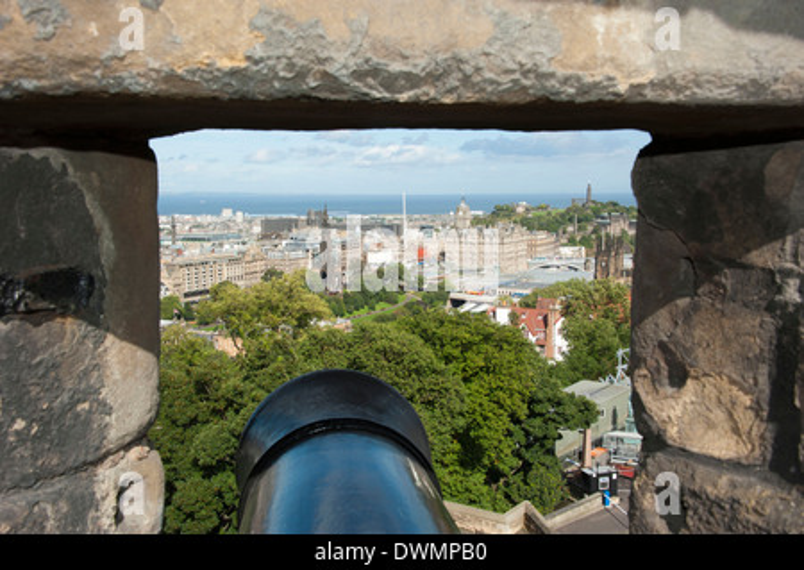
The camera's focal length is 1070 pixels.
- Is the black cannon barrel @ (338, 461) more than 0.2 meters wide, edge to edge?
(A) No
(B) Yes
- B
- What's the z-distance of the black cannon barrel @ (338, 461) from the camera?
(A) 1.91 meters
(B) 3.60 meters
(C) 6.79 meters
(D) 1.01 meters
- A
